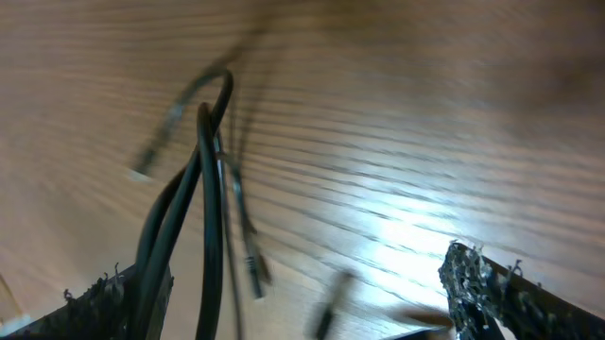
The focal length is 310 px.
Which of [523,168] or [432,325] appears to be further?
[432,325]

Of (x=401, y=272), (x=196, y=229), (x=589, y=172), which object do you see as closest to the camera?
(x=589, y=172)

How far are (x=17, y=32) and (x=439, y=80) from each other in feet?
1.149

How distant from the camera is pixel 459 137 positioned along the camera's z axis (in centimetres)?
12.8

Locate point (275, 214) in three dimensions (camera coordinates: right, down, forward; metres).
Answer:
(-0.016, 0.030, 0.197)

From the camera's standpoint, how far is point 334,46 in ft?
0.457

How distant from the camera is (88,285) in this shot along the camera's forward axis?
43.4 cm

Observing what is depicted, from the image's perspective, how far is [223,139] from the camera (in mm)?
195

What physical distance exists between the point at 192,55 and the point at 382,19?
11.3cm

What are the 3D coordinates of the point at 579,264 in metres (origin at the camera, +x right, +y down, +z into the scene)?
(0.114, 0.039, 0.123)

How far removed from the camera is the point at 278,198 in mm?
191

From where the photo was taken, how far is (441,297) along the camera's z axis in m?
0.160

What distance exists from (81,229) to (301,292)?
1.010ft

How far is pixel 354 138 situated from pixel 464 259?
0.083 meters

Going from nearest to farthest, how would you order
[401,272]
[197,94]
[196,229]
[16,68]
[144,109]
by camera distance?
[401,272]
[197,94]
[144,109]
[196,229]
[16,68]

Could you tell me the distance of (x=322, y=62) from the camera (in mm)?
145

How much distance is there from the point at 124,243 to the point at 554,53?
1.213 ft

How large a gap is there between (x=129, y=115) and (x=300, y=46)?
158 mm

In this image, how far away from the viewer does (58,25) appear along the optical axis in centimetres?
23.7

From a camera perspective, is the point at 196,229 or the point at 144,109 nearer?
the point at 144,109

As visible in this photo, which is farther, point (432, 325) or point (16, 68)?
point (16, 68)

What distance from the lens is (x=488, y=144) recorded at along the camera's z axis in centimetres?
12.4

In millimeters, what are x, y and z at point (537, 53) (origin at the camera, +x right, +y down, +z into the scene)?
(83, -40, 106)
